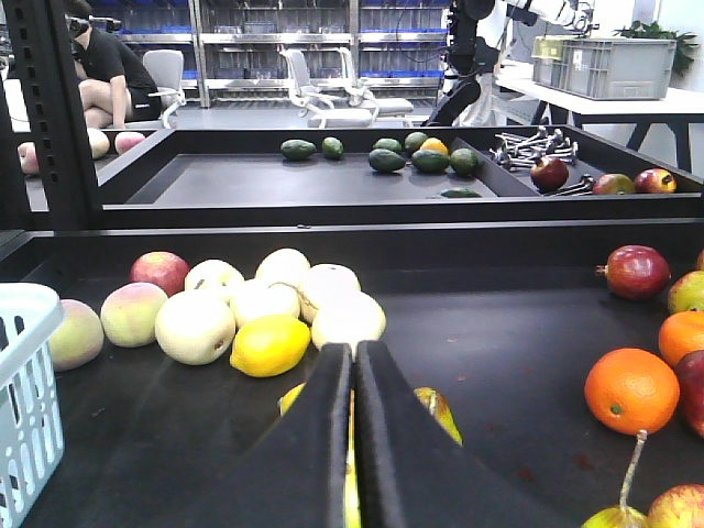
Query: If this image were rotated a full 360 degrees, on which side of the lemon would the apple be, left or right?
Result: left
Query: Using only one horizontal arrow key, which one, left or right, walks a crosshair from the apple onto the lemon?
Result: right
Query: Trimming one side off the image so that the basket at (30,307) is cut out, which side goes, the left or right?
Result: left
